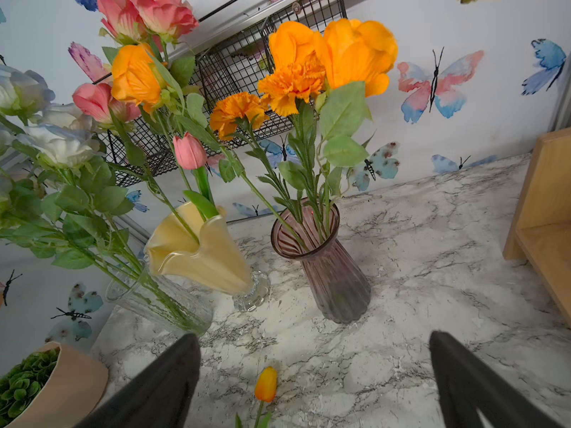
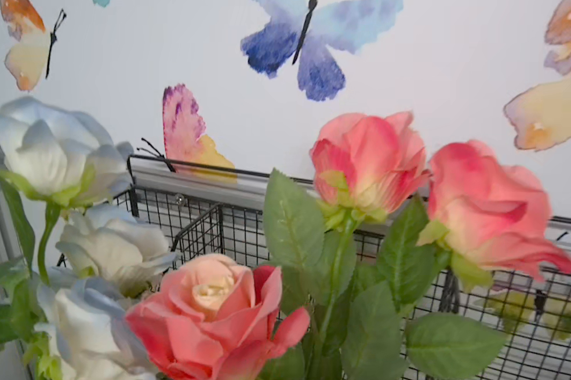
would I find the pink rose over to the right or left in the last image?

right

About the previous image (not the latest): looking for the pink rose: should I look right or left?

left

